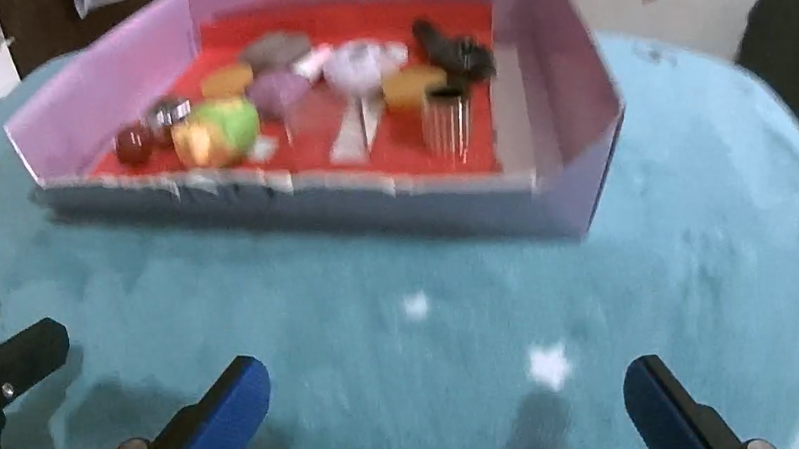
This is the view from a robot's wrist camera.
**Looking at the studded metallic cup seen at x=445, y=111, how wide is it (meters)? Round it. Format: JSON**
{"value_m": 0.02}

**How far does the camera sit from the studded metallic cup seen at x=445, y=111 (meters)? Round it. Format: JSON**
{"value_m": 0.19}

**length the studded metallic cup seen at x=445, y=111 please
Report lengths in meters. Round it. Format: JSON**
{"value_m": 0.04}

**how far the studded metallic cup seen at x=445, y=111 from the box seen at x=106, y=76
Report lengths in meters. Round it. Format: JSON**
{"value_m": 0.25}

